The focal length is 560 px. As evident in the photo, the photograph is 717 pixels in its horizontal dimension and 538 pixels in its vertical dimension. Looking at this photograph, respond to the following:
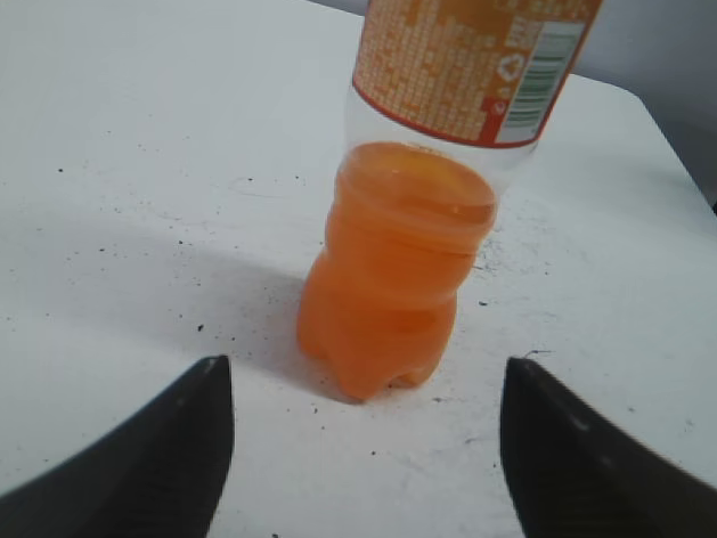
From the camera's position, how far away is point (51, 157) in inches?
11.81

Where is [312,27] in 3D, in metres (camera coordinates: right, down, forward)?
(-0.046, -0.243, 0.559)

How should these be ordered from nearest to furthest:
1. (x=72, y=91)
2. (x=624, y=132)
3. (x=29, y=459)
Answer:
1. (x=29, y=459)
2. (x=72, y=91)
3. (x=624, y=132)

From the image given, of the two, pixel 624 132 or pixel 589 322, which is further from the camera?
pixel 624 132

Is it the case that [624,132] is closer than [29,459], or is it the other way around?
[29,459]

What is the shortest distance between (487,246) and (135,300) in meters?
0.20

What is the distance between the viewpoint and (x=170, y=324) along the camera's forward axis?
22.8cm

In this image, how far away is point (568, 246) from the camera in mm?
351

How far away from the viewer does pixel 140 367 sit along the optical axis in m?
0.21

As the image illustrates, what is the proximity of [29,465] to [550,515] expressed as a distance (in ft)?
0.51

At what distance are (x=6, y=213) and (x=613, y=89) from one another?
1.972ft

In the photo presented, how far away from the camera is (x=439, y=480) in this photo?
203 mm

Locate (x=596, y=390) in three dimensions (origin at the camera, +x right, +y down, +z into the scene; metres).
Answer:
(0.108, 0.055, 0.260)

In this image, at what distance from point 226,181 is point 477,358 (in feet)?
0.55

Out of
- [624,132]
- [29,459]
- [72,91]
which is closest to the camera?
[29,459]

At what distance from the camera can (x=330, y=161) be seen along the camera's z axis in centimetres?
35.8

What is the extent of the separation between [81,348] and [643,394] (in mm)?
242

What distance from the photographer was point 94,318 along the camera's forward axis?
223 millimetres

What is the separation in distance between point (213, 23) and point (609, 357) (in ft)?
1.44

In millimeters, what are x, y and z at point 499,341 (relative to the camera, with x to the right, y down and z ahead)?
(67, 34, 269)

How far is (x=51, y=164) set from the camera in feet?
0.97

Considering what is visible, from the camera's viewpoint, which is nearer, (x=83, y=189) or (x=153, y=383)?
(x=153, y=383)

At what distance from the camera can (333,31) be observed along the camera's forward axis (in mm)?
565
